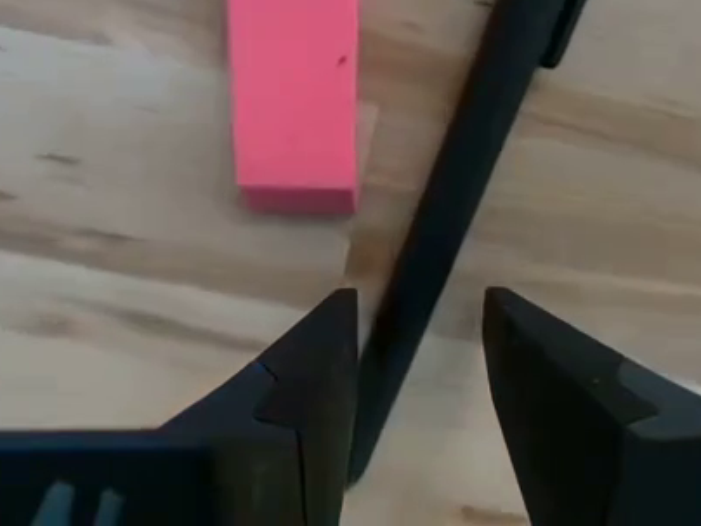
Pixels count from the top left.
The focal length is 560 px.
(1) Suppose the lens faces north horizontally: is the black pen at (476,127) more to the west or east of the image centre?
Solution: east
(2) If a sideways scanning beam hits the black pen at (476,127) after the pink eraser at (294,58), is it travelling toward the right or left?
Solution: right
